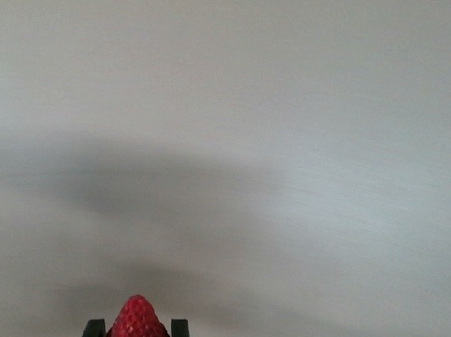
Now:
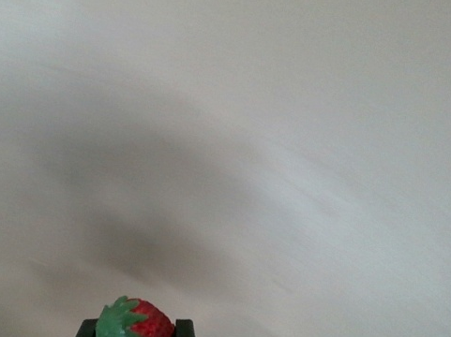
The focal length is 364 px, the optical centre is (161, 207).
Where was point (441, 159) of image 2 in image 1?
[342, 140]
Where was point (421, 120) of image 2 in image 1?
[310, 112]
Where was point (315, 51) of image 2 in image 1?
[194, 86]
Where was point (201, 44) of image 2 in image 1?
[95, 115]
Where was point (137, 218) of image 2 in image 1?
[94, 285]
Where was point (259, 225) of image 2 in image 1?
[203, 255]
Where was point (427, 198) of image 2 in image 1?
[345, 180]
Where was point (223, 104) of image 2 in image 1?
[132, 159]
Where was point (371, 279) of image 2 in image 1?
[325, 271]
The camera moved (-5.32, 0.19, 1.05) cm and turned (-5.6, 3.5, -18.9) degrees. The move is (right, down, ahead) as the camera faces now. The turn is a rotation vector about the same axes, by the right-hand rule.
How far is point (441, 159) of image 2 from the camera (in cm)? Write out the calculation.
Same point in image 1: (342, 140)
Lens distortion: small
Corrected for the turn = (342, 140) rotated by (5.6, -3.5, 18.9) degrees = (335, 164)
Shift in x = 335 - 441 = -106 px
Pixels from centre = 335 - 161 = 174 px
Depth = (focal length * move right - pixels from centre * move ahead) / shift = (364 * (-5.32) - 174 * 1.05) / (-106) = (-1936.48 - 182.7) / (-106) = -2119.18 / (-106) = 20.0 cm
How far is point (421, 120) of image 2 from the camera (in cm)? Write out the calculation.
Same point in image 1: (310, 112)
Lens distortion: small
Corrected for the turn = (310, 112) rotated by (5.6, -3.5, 18.9) degrees = (316, 127)
Shift in x = 316 - 421 = -105 px
Pixels from centre = 316 - 161 = 155 px
Depth = (focal length * move right - pixels from centre * move ahead) / shift = (364 * (-5.32) - 155 * 1.05) / (-105) = (-1936.48 - 162.75) / (-105) = -2099.23 / (-105) = 20.0 cm
